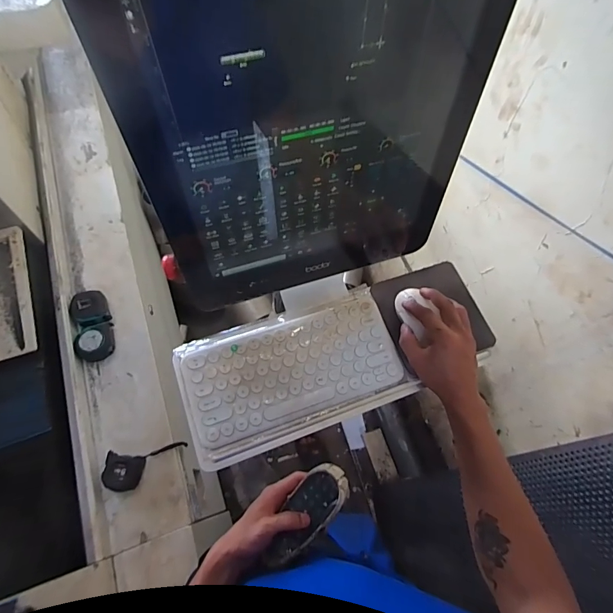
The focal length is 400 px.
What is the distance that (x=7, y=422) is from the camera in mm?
781

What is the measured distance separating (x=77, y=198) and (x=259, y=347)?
83.9 centimetres

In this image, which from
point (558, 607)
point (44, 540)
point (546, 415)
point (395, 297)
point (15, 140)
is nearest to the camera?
point (558, 607)

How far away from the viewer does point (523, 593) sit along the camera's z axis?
1.357 feet

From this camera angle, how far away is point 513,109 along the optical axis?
0.753m

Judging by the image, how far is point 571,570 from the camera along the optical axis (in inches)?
30.53

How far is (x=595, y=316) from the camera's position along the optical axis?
0.695m

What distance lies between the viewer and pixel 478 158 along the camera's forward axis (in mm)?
872

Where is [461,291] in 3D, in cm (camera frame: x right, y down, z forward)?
(24.1, -2.3, 61.5)

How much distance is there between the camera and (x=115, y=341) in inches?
35.58

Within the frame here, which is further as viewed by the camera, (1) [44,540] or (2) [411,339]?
(1) [44,540]

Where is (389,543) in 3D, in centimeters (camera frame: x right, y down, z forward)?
(29.5, 84.2, 140.6)

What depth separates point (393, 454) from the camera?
1.520 meters

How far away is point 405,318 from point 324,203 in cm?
22.4

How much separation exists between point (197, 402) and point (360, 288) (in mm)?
289

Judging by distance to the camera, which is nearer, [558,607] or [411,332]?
[558,607]

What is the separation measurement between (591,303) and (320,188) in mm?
571

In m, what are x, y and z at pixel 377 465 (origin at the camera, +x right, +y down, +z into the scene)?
(0.276, 0.617, 1.537)

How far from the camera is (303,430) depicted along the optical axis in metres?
0.521

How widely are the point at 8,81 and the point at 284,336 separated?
114.6 centimetres

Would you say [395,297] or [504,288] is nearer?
[395,297]

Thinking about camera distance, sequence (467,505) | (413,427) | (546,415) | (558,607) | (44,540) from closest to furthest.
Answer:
1. (558,607)
2. (467,505)
3. (44,540)
4. (546,415)
5. (413,427)

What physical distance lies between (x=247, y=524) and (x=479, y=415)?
0.326 meters
